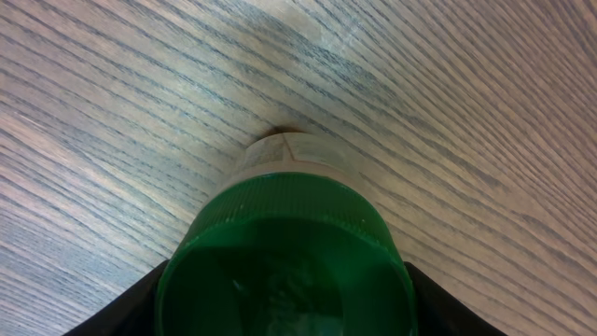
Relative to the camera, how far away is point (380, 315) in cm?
7.8

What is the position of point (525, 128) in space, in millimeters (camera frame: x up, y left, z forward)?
(22, -135, 175)

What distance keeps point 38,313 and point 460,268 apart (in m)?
0.267

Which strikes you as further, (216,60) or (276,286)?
(216,60)

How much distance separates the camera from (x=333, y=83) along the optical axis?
15.7 centimetres

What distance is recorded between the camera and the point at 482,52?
0.525ft

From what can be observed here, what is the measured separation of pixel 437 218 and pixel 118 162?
0.615ft

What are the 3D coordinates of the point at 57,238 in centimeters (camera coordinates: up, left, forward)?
(-4.0, 13.4, 16.8)

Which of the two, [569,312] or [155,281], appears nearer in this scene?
[155,281]

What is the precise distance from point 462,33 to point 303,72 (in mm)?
85

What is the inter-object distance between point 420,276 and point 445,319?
0.018m

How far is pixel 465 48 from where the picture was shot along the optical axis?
15.8cm

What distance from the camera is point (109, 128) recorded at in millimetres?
153

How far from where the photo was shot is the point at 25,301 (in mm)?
178

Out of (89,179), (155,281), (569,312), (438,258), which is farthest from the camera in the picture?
(569,312)

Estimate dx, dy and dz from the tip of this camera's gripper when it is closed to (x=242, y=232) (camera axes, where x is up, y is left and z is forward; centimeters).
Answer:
(1.9, 1.3, -2.1)

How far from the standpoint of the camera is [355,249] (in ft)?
0.240

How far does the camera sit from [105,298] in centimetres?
18.3

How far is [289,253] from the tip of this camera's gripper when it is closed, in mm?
24

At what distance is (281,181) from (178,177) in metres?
0.102

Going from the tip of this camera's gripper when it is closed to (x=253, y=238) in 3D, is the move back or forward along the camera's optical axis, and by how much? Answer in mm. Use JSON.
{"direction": "back", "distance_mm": 21}

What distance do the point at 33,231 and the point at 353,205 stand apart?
183 mm

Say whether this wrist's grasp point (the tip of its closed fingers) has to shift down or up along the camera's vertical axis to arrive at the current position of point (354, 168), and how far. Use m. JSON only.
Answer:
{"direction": "up", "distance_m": 0.034}

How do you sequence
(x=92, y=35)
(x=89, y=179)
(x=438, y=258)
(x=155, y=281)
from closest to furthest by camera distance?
1. (x=155, y=281)
2. (x=92, y=35)
3. (x=89, y=179)
4. (x=438, y=258)

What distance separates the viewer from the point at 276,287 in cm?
7.8

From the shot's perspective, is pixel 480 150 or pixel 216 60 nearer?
pixel 216 60

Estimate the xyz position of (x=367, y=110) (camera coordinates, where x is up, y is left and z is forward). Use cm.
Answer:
(3.0, -3.8, 16.3)
